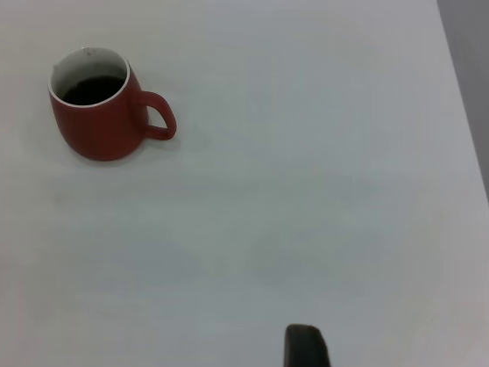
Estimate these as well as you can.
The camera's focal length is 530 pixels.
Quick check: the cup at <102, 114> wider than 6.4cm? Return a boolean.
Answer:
True
